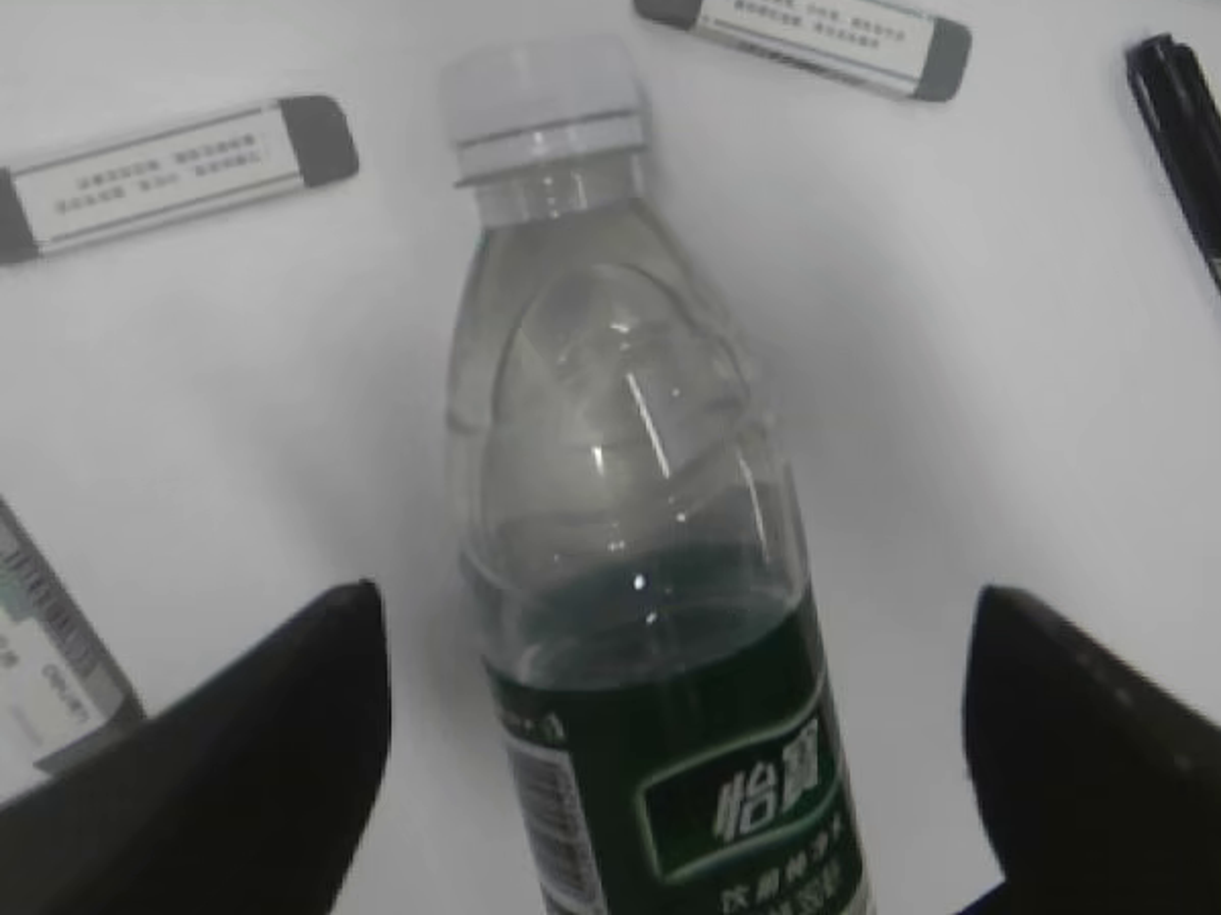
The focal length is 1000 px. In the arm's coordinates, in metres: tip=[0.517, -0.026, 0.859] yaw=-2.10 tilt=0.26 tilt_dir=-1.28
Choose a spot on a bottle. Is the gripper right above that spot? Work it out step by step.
Bottle: at (632, 547)
Going straight down, the gripper lands at: (632, 583)
Error right in the image ≈ 0.001 m
Error up in the image ≈ 0.005 m
Image right, in the arm's axes = (cos(yaw), sin(yaw)) = (cos(-2.10), sin(-2.10)) = (-0.505, -0.863)
Image up, in the arm's axes = (-sin(yaw), cos(yaw)) = (0.863, -0.505)
Move = error right · image right + error up · image up = 0.001 · (-0.505, -0.863) + 0.005 · (0.863, -0.505) = (0.004, -0.003) m
Target = tip + move = (0.517, -0.026) + (0.004, -0.003) = (0.521, -0.029) m
Length of the move = √(0.004² + (-0.003)²) = 0.005 m
Lined up (within 0.02 m)? 0.005 < 0.02, so yes
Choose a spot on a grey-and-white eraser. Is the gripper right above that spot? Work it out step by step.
Grey-and-white eraser: at (107, 190)
Going straight down, the gripper lands at: (632, 583)
Error right in the image ≈ -0.082 m
Error up in the image ≈ 0.057 m
Image right, in the arm's axes = (cos(yaw), sin(yaw)) = (cos(-2.10), sin(-2.10)) = (-0.505, -0.863)
Image up, in the arm's axes = (-sin(yaw), cos(yaw)) = (0.863, -0.505)
Move = error right · image right + error up · image up = -0.082 · (-0.505, -0.863) + 0.057 · (0.863, -0.505) = (0.091, 0.042) m
Target = tip + move = (0.517, -0.026) + (0.091, 0.042) = (0.608, 0.016) m
Length of the move = √(0.091² + 0.042²) = 0.100 m
Lined up (within 0.02 m)? 0.100 ≥ 0.02, so no
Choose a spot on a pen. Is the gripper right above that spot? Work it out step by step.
Pen: at (1166, 78)
Going straight down, the gripper lands at: (632, 583)
Error right in the image ≈ 0.119 m
Error up in the image ≈ 0.084 m
Image right, in the arm's axes = (cos(yaw), sin(yaw)) = (cos(-2.10), sin(-2.10)) = (-0.505, -0.863)
Image up, in the arm's axes = (-sin(yaw), cos(yaw)) = (0.863, -0.505)
Move = error right · image right + error up · image up = 0.119 · (-0.505, -0.863) + 0.084 · (0.863, -0.505) = (0.012, -0.145) m
Target = tip + move = (0.517, -0.026) + (0.012, -0.145) = (0.529, -0.171) m
Length of the move = √(0.012² + (-0.145)²) = 0.145 m
Lined up (within 0.02 m)? 0.145 ≥ 0.02, so no
